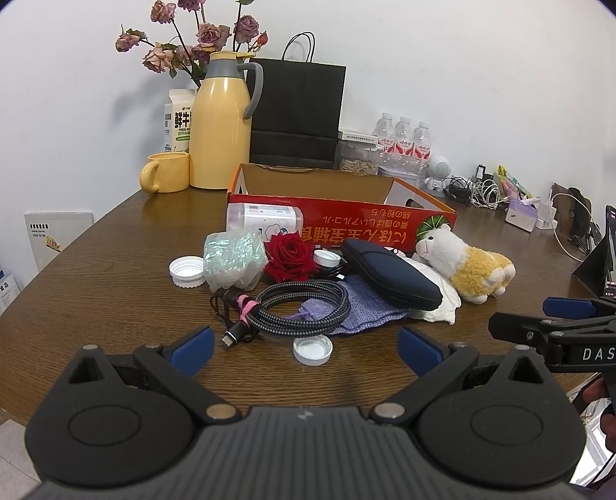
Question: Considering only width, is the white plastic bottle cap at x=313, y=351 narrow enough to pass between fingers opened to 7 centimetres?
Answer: yes

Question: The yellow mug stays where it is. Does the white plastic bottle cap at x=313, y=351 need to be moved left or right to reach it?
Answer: left

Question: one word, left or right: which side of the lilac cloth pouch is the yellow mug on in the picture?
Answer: left

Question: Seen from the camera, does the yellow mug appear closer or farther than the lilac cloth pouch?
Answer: farther

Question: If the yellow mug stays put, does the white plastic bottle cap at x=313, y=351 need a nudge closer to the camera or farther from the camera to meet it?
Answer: farther

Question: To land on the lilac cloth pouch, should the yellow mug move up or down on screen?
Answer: down

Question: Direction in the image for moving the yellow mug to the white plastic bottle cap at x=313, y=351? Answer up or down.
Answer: down

